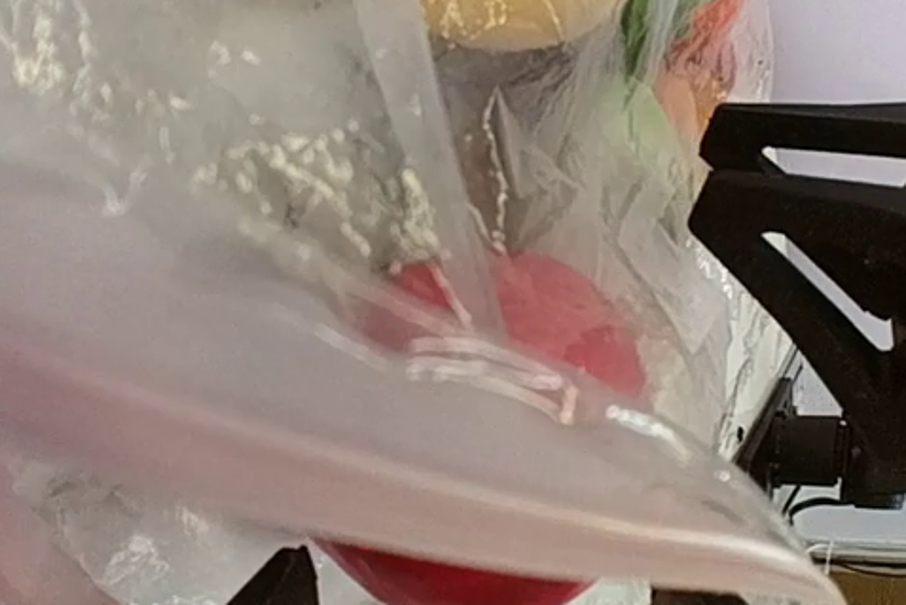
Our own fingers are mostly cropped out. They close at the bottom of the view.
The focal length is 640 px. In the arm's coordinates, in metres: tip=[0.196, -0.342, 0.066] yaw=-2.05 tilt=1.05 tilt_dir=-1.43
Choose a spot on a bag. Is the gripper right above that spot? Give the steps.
Bag: pixel (290, 95)
Spot straight below the gripper: (396, 554)
Gap right in the picture ≈ 0.006 m (measured parallel to the ground, though from here the point appears left of the landing spot)
Gap up in the picture ≈ 0.094 m
Picture right, in the arm's axes = (cos(yaw), sin(yaw)) = (cos(-2.05), sin(-2.05)) = (-0.461, -0.887)
Picture up, in the arm's axes = (-sin(yaw), cos(yaw)) = (0.887, -0.461)
Move = gap right × picture right + gap up × picture up = 0.006 × (-0.461, -0.887) + 0.094 × (0.887, -0.461) = (0.081, -0.049) m
Goal = tip + move = (0.196, -0.342) + (0.081, -0.049) = (0.277, -0.391) m
Distance to move = √(0.081² + (-0.049)²) = 0.095 m
Lined up (within 0.02 m)? 0.095 ≥ 0.02, so no
